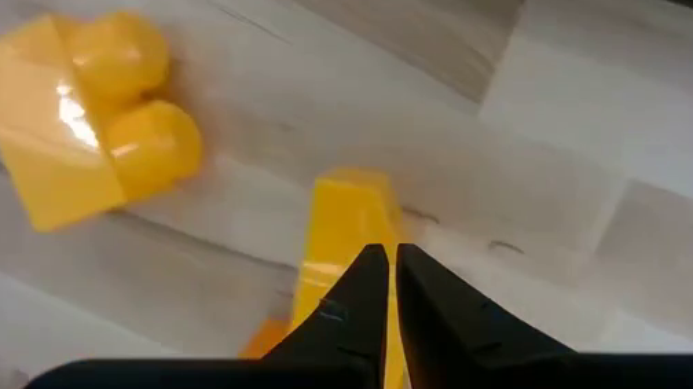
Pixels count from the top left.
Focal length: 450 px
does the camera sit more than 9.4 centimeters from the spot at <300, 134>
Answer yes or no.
yes

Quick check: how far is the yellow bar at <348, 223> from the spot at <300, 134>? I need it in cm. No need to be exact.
approximately 4 centimeters

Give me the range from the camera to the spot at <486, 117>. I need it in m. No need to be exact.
approximately 0.15 meters

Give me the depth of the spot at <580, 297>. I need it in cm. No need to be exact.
approximately 15 centimeters

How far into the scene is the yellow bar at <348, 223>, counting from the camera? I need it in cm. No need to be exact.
approximately 14 centimeters

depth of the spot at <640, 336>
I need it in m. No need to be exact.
approximately 0.15 meters

